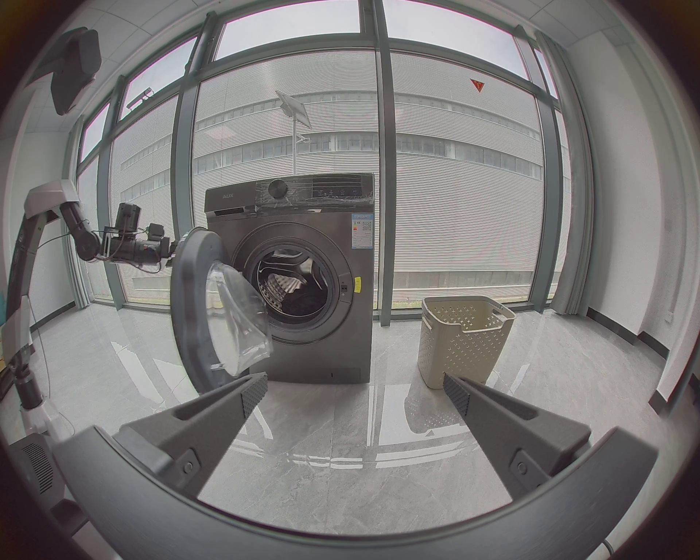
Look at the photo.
Looking through the camera, the spot at pixel [185, 185] is about 1027 mm away.
The image puts the spot at pixel [221, 171] at a depth of 1070 mm.
The offset in depth of the spot at pixel [480, 159] relative to the spot at pixel [312, 237] is 445 mm.
Comparing the spot at pixel [311, 316] and the spot at pixel [241, 243], the smaller distance from the camera belongs to the spot at pixel [241, 243].
The camera sees the spot at pixel [221, 198] at a depth of 530 mm.
